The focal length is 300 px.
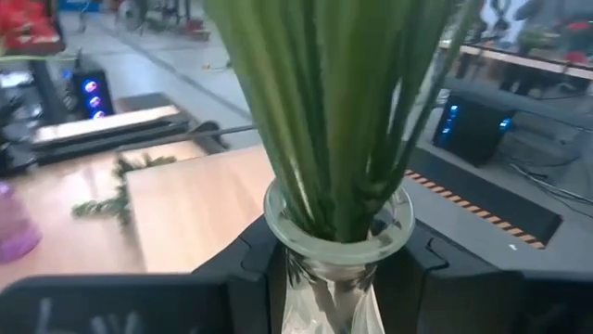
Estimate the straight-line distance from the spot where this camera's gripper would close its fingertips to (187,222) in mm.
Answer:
226

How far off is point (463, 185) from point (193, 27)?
4.889 m

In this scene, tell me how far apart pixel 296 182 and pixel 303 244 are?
1.5 centimetres

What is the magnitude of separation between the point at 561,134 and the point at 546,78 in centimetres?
51.8

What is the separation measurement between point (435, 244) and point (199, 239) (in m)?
0.245

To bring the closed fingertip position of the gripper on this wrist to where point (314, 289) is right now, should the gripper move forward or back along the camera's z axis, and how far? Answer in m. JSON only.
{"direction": "back", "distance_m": 0.029}

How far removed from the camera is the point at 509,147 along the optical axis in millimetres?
2853

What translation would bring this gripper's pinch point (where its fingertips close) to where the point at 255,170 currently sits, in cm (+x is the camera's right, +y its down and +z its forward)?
(-6.2, -1.1, 27.9)

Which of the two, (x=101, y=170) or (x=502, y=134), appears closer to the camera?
(x=101, y=170)

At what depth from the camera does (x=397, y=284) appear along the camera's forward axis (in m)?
0.071

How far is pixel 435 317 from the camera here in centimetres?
5.6

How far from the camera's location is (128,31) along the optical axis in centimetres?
478.2

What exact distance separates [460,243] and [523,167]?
1.386 metres

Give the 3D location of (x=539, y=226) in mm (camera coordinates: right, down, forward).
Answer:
(1673, 428, 2042)

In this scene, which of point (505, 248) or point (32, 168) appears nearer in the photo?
point (32, 168)

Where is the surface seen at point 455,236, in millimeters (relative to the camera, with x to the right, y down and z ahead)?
(1015, 455, 1901)

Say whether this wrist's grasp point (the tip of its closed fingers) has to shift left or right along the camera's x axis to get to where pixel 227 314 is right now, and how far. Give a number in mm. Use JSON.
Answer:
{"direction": "left", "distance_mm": 19}

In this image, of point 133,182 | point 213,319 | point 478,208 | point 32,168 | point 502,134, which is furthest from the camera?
point 502,134

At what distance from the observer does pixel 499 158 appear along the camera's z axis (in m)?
2.806

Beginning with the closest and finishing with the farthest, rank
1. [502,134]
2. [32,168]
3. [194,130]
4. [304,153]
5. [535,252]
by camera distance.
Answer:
1. [304,153]
2. [32,168]
3. [194,130]
4. [535,252]
5. [502,134]

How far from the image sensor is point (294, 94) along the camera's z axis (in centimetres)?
5.5

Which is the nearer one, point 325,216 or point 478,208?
point 325,216

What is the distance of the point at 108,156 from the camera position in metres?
0.642

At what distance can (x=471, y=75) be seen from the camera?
2938 millimetres

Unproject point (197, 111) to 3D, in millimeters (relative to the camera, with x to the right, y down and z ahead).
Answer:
(-931, -501, 2865)

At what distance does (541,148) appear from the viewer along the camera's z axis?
2.763 m

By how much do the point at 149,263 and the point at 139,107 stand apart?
9.706ft
